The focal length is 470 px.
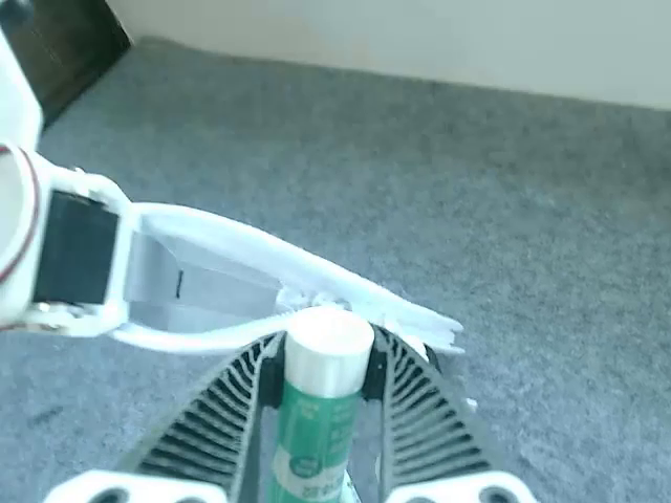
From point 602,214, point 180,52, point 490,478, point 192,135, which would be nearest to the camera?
point 490,478

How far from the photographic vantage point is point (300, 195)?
43.8 cm

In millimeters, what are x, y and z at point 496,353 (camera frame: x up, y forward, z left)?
(-68, 318, -100)

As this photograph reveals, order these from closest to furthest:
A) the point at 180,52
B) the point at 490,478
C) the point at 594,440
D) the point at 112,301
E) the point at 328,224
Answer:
the point at 490,478 < the point at 112,301 < the point at 594,440 < the point at 328,224 < the point at 180,52

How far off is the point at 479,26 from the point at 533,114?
9.0cm

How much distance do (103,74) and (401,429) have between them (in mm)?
706

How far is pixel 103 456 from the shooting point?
1.121ft

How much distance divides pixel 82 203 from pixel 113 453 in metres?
0.27

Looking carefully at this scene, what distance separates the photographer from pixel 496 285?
34.5 cm

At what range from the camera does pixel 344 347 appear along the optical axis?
0.12m

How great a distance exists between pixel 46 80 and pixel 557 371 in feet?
2.12

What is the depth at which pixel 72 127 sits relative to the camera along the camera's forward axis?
0.59 meters

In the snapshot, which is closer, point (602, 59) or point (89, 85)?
point (602, 59)

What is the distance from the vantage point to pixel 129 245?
163 millimetres

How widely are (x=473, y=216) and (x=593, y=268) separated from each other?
0.10 meters

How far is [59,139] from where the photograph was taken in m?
0.58

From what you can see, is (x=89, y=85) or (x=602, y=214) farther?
(x=89, y=85)

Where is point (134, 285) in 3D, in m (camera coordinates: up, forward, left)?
(-0.012, 0.168, 0.075)

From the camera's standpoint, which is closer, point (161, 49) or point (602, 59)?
point (602, 59)

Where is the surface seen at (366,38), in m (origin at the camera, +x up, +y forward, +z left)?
(0.215, 0.477, -0.019)

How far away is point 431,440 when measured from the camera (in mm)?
88

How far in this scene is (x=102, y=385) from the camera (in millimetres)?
375

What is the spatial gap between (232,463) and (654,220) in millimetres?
361
